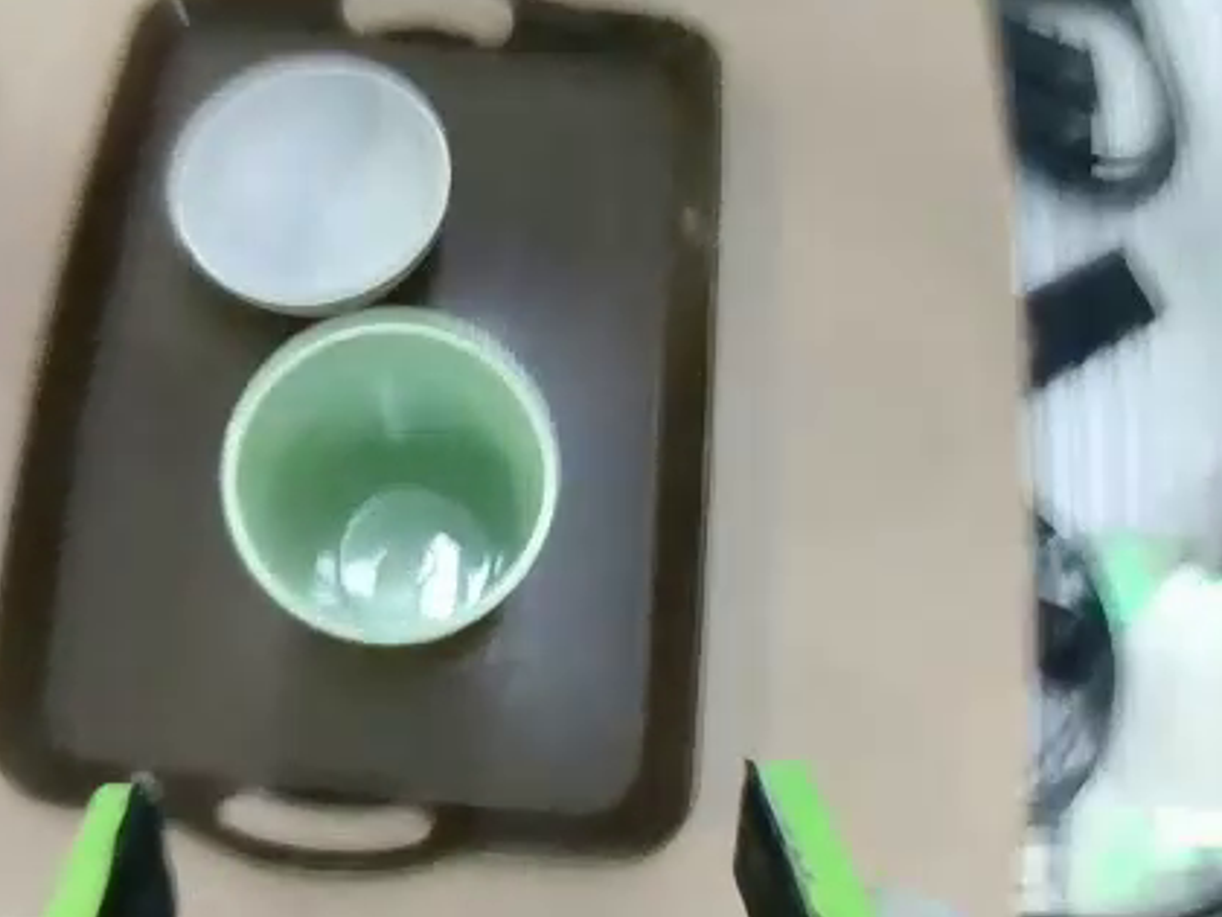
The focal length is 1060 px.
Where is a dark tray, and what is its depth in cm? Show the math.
Position in the image: (539, 729)
Edges: (35, 396), (707, 425)
Span in pixels = √((707 - 35)² + (425 - 396)²) = 673 px
True span ≈ 28.4 cm
Depth = focal length × true span / span in pixels = 1060 × 28.4 / 673 = 44.7 cm
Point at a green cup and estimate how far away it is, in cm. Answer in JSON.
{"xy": [370, 551], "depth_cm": 42.4}
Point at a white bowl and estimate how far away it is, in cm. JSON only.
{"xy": [312, 167], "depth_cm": 45.0}
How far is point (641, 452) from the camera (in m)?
0.443
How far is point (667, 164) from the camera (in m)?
0.477
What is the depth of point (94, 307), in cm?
43.7
